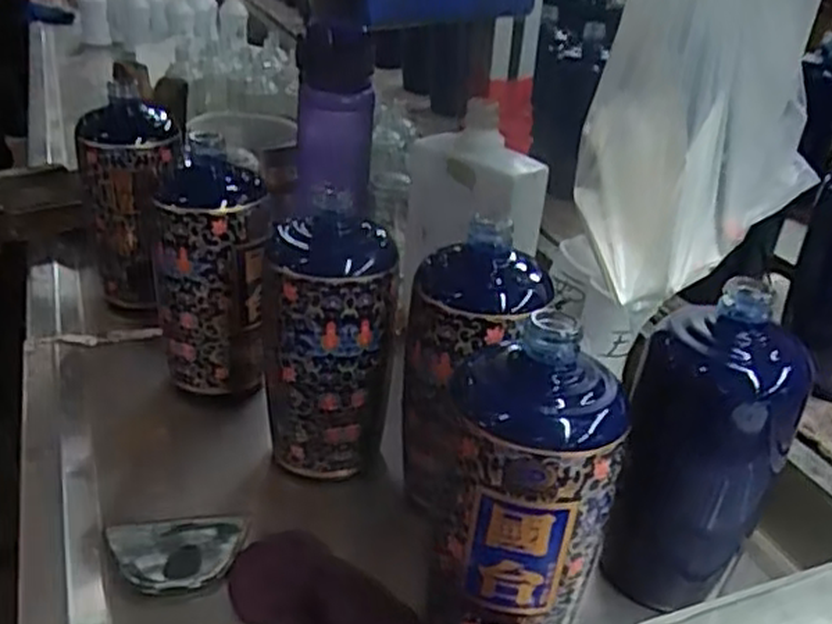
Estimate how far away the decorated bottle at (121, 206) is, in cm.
68.8
